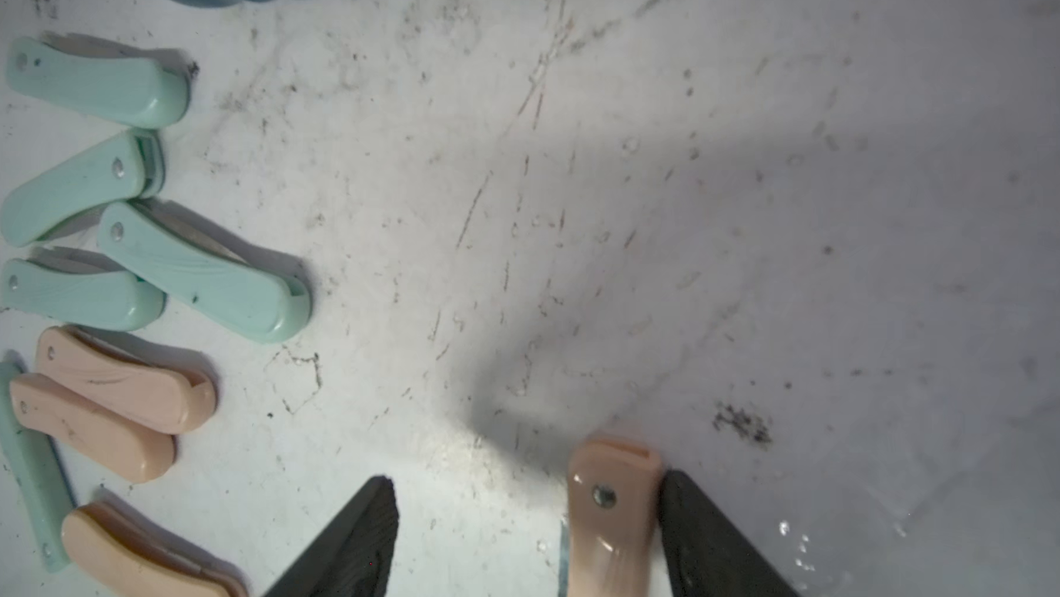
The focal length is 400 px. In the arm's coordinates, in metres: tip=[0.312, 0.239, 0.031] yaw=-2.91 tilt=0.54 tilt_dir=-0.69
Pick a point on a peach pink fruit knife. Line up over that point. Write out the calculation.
Peach pink fruit knife: pixel (611, 524)
Where the gripper would land: (542, 468)
Offset right in the picture ≈ 0.020 m
Offset up in the picture ≈ -0.005 m
Picture right, in the arm's axes = (cos(yaw), sin(yaw)) = (cos(-2.91), sin(-2.91)) = (-0.973, -0.230)
Picture up, in the arm's axes = (-sin(yaw), cos(yaw)) = (0.230, -0.973)
Move = offset right * picture right + offset up * picture up = 0.020 * (-0.973, -0.230) + (-0.005) * (0.230, -0.973) = (-0.021, 0.000) m
Goal = tip + move = (0.312, 0.239) + (-0.021, 0.000) = (0.291, 0.239) m
Distance to move = sqrt((-0.021)^2 + 0.000^2) = 0.021 m
Lined up before the move (within 0.02 m)? 0.021 >= 0.02, so no
